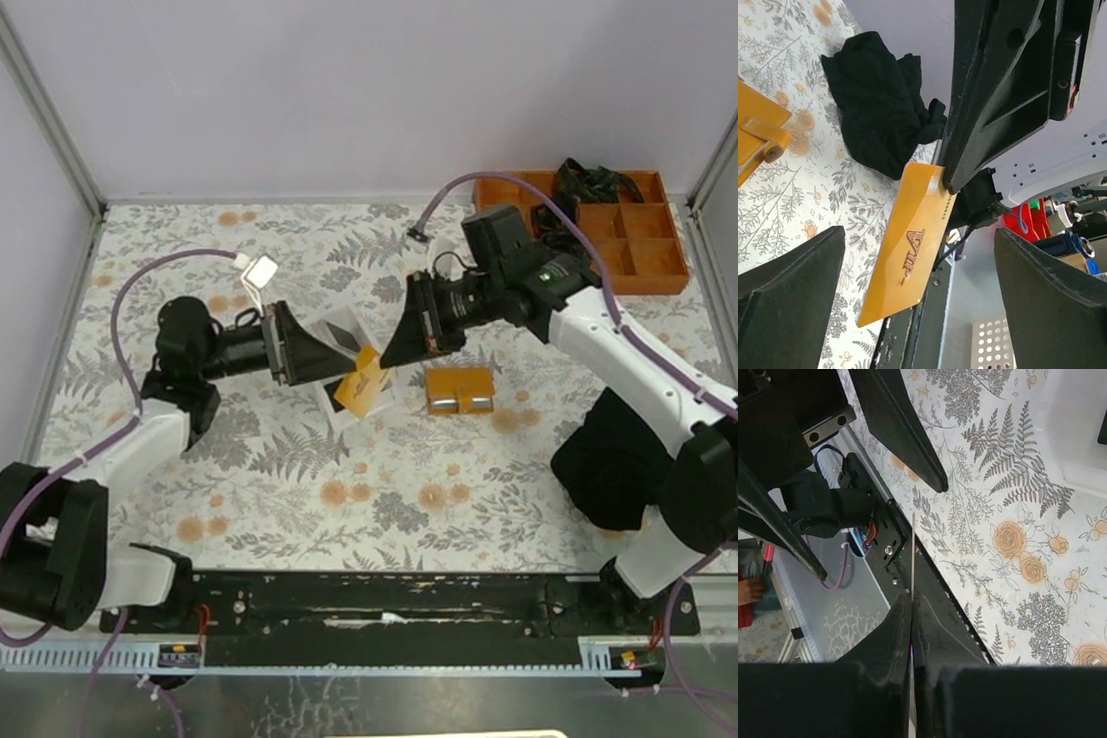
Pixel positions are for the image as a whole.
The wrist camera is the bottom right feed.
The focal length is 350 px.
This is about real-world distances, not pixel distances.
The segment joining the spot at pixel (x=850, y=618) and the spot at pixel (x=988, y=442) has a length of 43.0cm.
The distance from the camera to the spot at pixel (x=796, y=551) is 15.2cm.
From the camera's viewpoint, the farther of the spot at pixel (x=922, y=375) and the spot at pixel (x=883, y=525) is the spot at pixel (x=883, y=525).
